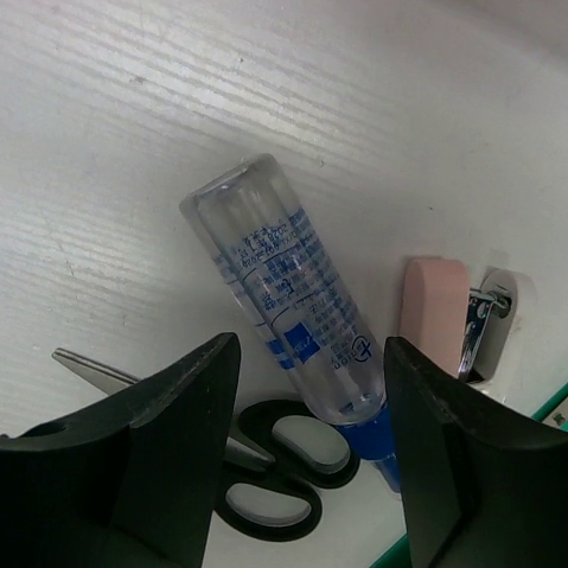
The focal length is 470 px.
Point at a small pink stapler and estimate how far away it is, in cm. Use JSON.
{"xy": [447, 317], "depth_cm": 15.2}
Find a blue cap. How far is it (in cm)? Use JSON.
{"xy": [371, 439], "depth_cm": 16.0}
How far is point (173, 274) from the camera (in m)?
0.154
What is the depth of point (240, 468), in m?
0.176
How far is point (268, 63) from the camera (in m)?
0.143
